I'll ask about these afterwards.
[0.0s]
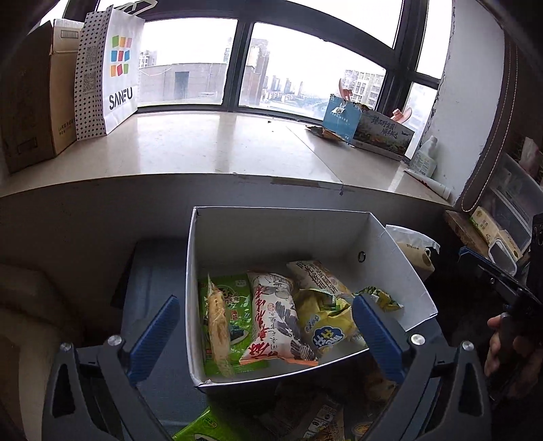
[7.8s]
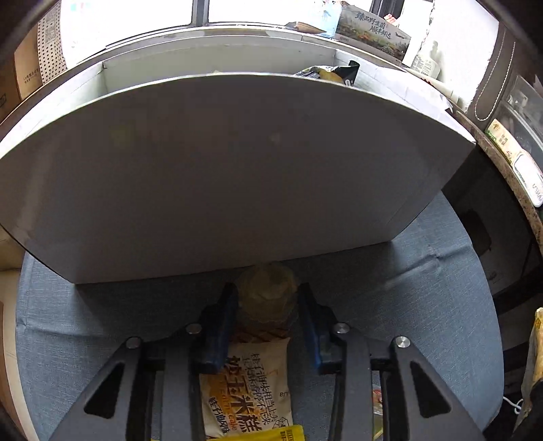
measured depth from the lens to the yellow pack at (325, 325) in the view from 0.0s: 21.5 cm
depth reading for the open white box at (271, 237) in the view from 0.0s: 31.1 cm
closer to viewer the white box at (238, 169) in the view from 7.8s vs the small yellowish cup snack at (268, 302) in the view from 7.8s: The white box
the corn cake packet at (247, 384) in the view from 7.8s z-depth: 8.6 cm
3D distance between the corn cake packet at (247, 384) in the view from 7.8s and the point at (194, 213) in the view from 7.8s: 8.7 cm
